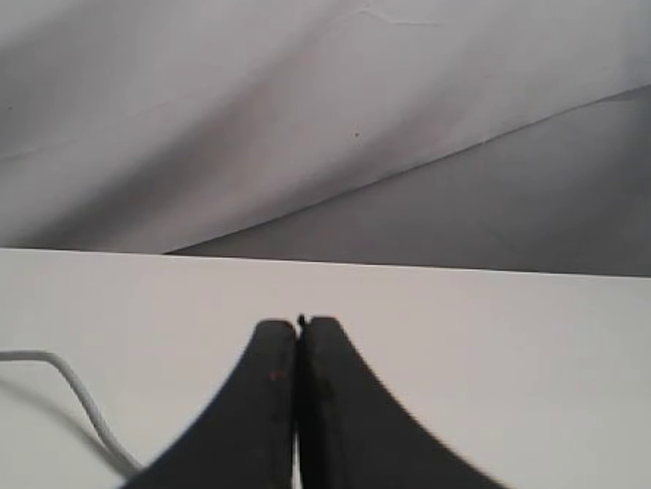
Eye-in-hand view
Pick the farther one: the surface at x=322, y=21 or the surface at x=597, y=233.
The surface at x=597, y=233.
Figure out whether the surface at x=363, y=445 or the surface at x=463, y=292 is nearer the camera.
The surface at x=363, y=445.
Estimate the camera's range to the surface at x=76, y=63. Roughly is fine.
Approx. 31 inches.
